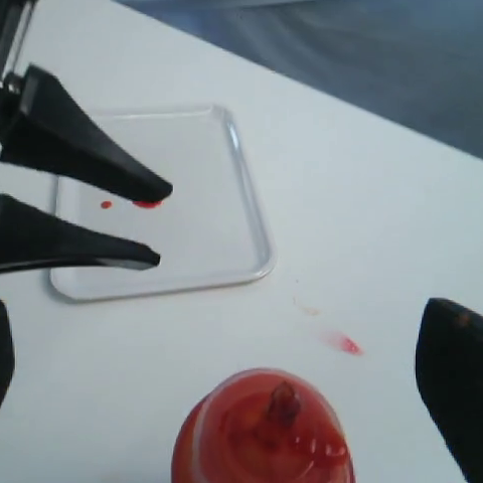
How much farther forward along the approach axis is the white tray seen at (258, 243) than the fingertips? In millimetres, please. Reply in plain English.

I'd say 345 millimeters.

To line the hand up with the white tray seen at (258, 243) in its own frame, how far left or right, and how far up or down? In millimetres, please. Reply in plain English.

Move 53 millimeters to the right and 115 millimeters down.

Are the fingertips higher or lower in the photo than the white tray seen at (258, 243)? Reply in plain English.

The fingertips are lower in the photo.

